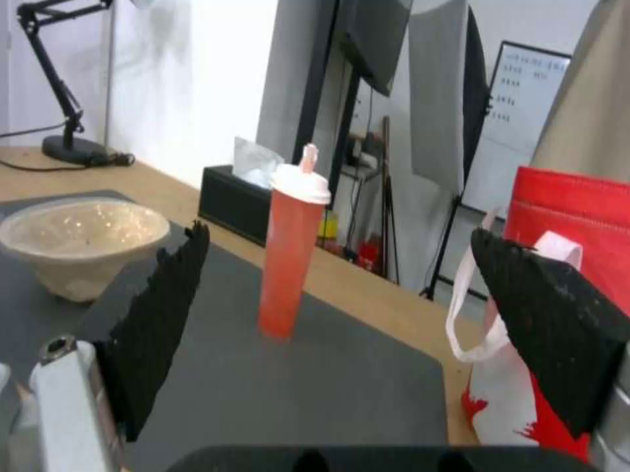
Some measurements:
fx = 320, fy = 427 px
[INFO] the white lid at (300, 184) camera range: 40.8 cm
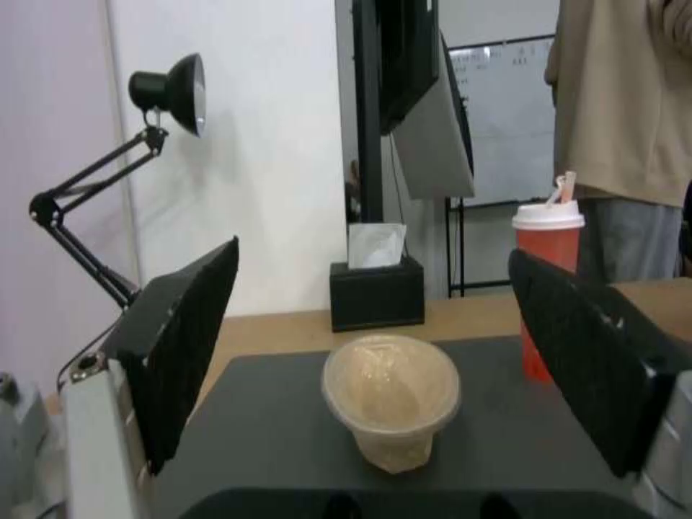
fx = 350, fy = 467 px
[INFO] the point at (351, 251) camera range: 74.4 cm
